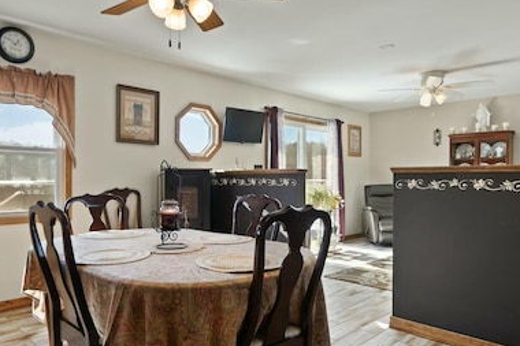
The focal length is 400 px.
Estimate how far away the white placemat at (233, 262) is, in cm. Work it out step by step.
Opposite edges: (196, 263), (280, 264)
Real size ≈ 35.4 cm
Size in pixels = √((280 − 196)² + (264 − 263)²) = 84 px
Depth = focal length × real size / size in pixels = 400 × 35.4 / 84 = 168.6 cm
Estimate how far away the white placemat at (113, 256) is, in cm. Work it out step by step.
Opposite edges: (75, 259), (150, 255)
Real size ≈ 34.2 cm
Size in pixels = √((150 − 75)² + (259 − 255)²) = 75 px
Depth = focal length × real size / size in pixels = 400 × 34.2 / 75 = 182.4 cm
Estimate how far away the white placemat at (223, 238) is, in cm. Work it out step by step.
Opposite edges: (186, 235), (253, 241)
Real size ≈ 40.3 cm
Size in pixels = √((253 − 186)² + (241 − 235)²) = 67 px
Depth = focal length × real size / size in pixels = 400 × 40.3 / 67 = 240.6 cm
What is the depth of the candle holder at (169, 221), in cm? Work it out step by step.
Opposite edges: (173, 199), (171, 250)
Real size ≈ 25.9 cm
Size in pixels = √((173 − 171)² + (250 − 199)²) = 51 px
Depth = focal length × real size / size in pixels = 400 × 25.9 / 51 = 203.1 cm
